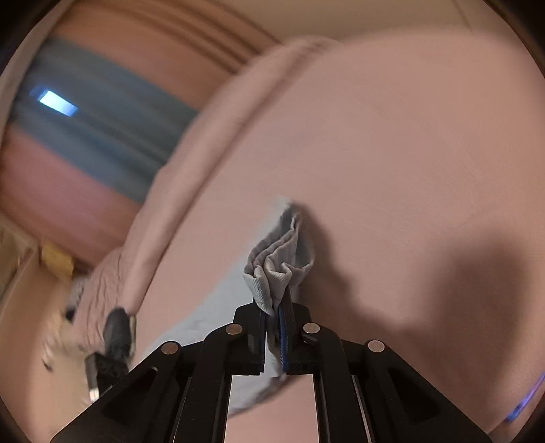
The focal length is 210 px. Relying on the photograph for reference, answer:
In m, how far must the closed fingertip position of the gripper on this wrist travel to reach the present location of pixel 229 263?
0.14

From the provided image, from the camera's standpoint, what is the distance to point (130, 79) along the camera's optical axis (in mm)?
747

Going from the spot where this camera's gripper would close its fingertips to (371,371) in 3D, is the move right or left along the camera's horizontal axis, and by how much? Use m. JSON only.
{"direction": "right", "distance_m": 0.032}

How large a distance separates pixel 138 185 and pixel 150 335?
0.96 m

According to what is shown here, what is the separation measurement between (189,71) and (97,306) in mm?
1377

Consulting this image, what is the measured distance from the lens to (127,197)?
1.07m

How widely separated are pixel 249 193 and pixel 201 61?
116.1 centimetres

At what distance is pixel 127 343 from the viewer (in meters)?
0.49

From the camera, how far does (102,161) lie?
0.89 m

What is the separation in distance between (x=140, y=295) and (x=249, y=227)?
522 mm

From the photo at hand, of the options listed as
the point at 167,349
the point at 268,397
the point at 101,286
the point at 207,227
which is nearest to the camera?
the point at 167,349

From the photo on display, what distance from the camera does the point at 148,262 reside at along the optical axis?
1.664ft

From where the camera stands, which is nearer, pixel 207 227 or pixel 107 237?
pixel 207 227

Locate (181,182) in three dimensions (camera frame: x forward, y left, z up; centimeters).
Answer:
(43.2, 20.0, 11.1)

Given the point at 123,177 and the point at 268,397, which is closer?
the point at 268,397

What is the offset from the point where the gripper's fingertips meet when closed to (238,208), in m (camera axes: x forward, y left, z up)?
(0.168, 0.047, 0.070)

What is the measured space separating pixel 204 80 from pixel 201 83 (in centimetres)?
2.4

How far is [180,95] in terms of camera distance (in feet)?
3.04

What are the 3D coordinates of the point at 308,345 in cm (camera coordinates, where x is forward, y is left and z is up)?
(7.3, -1.5, -4.4)

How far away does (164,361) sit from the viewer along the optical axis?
0.181 feet

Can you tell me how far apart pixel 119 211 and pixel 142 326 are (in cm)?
93.0

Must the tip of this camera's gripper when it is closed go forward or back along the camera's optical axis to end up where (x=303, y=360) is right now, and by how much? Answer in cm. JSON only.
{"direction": "back", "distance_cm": 6.4}

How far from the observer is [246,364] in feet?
0.21

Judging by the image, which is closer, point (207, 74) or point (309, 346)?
point (309, 346)

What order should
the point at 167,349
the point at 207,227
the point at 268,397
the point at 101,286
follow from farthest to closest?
the point at 101,286 > the point at 207,227 > the point at 268,397 > the point at 167,349

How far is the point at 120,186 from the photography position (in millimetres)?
1014

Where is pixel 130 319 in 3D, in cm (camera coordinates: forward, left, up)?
(57.1, 49.2, -30.8)
